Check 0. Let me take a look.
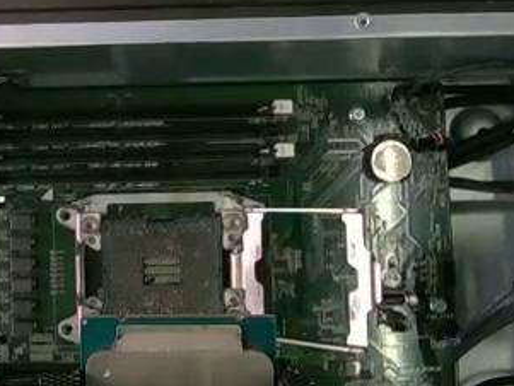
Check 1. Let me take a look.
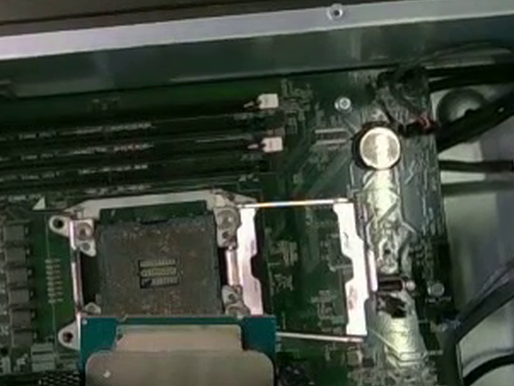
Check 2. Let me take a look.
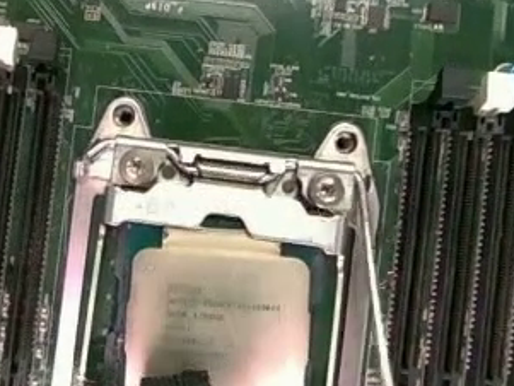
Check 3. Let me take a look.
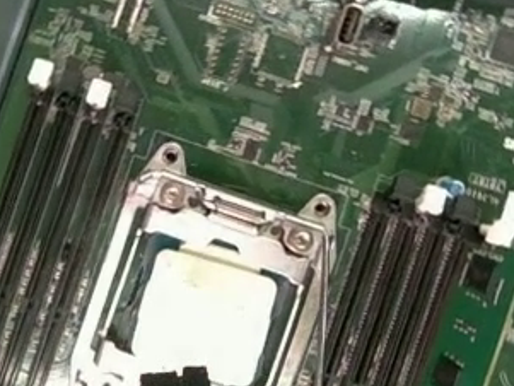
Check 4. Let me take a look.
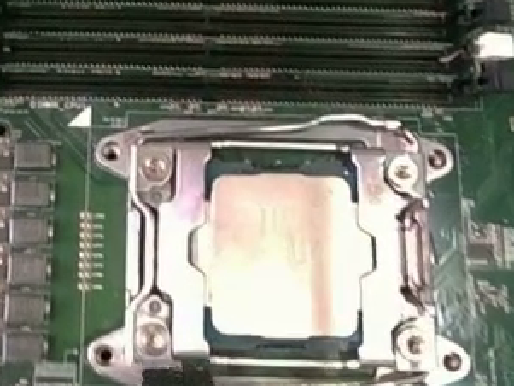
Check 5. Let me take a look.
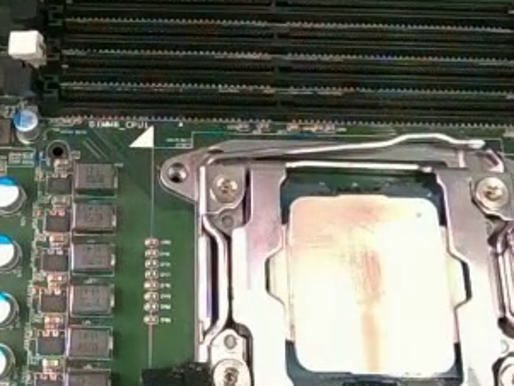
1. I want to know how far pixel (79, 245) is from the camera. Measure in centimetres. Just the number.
16.6
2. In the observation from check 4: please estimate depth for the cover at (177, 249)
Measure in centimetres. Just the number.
18.4
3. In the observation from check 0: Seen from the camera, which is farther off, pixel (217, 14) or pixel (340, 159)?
pixel (340, 159)
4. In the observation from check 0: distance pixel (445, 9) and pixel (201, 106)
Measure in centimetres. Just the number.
15.9
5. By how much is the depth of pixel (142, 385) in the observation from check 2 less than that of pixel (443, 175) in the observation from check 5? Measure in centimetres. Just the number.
3.7
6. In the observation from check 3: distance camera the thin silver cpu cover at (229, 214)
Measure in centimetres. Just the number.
23.6
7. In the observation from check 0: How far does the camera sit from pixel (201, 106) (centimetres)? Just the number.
33.4
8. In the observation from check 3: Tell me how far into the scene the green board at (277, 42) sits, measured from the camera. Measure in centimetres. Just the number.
24.0
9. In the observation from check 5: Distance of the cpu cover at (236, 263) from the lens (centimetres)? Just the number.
17.3
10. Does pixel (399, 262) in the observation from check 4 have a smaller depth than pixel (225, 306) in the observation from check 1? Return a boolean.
true
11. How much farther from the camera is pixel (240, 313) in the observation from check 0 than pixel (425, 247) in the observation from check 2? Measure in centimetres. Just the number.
15.7
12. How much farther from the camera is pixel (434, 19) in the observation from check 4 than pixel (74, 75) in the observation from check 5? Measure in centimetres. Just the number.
3.1
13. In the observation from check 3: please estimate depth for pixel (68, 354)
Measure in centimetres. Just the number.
23.6
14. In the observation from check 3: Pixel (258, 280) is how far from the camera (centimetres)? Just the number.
23.5
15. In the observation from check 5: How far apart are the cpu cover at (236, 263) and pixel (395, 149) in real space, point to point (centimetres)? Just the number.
5.5
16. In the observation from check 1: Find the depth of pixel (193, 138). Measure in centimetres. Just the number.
33.4
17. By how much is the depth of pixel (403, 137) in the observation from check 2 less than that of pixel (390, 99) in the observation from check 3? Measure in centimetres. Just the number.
6.9
